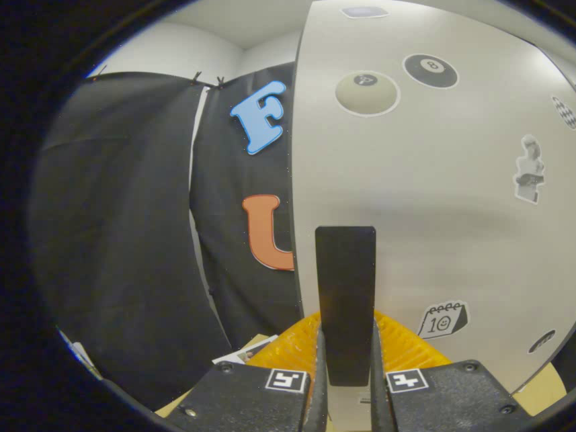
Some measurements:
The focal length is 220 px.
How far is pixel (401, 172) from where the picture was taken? approximately 13.3 centimetres
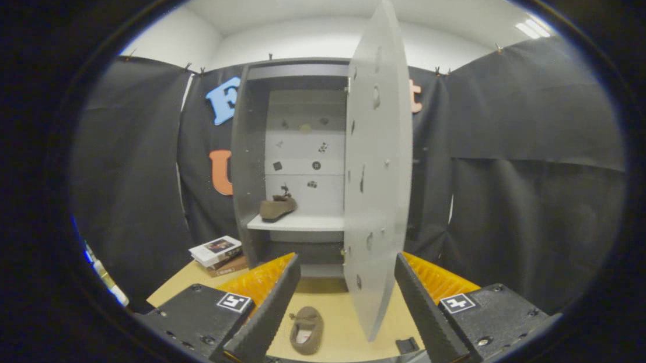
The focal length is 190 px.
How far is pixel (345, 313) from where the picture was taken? approximately 34.6 centimetres
